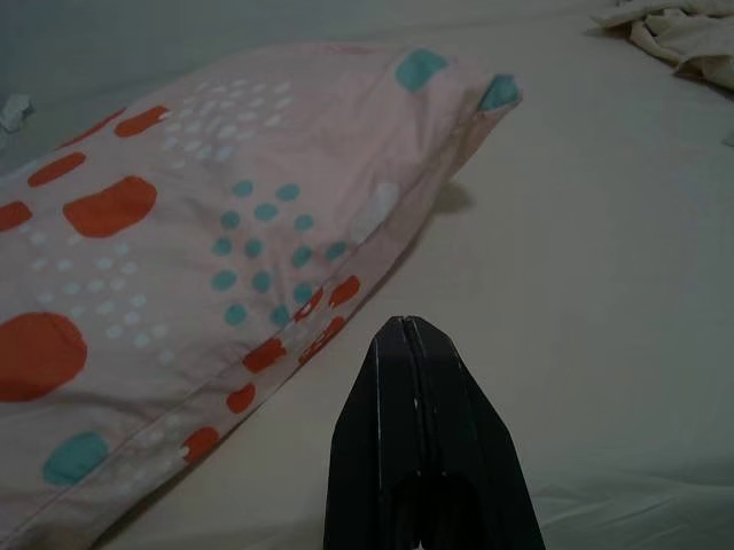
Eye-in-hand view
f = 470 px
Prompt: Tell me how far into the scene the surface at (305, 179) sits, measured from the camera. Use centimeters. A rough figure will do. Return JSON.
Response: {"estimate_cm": 33}

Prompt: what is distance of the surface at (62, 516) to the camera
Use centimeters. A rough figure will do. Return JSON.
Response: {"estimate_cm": 25}

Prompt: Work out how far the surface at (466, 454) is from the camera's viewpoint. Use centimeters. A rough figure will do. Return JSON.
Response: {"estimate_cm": 7}

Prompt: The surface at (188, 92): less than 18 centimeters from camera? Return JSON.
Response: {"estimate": false}

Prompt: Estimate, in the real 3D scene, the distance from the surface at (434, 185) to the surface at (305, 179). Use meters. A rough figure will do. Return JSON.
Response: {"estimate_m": 0.10}

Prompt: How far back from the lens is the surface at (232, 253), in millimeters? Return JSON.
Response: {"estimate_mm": 308}

